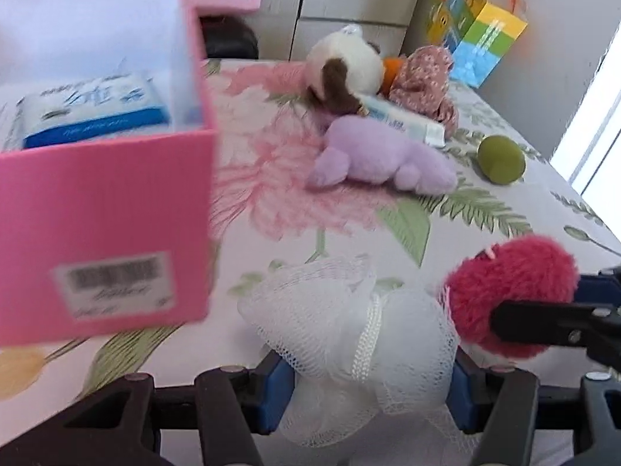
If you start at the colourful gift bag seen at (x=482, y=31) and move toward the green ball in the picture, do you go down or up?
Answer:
down
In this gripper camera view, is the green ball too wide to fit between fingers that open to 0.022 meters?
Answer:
Yes.
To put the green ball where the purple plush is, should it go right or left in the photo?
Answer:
left
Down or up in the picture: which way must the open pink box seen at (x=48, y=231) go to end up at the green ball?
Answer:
up
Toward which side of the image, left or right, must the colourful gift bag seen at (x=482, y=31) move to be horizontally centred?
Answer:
left
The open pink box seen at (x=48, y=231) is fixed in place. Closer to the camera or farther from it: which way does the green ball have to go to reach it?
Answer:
closer
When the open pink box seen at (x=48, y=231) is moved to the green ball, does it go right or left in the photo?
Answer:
right
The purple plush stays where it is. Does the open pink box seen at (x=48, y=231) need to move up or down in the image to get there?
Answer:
up
